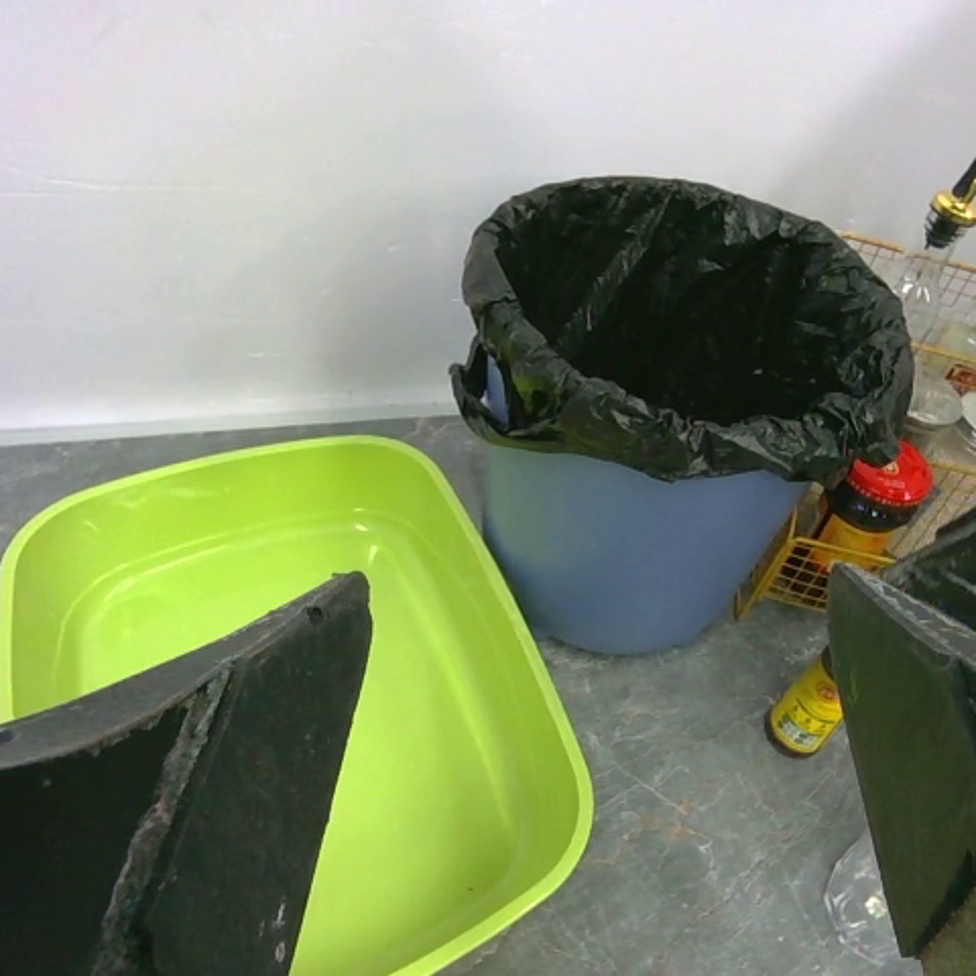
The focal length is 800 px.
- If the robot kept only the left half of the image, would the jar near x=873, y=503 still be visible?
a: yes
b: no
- b
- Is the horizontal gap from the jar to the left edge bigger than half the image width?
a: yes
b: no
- a
